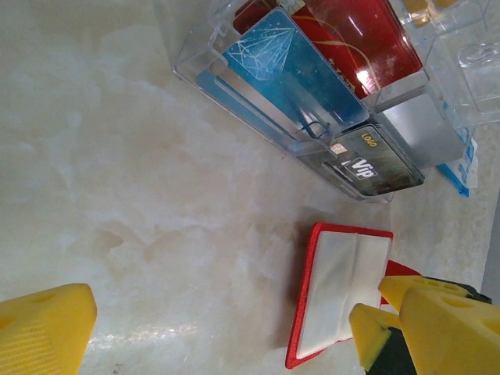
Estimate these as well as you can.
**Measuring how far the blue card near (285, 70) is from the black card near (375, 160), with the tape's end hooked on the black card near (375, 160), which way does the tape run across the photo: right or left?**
left

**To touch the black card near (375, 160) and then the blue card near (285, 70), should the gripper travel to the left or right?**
left

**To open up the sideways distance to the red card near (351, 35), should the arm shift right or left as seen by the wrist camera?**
left

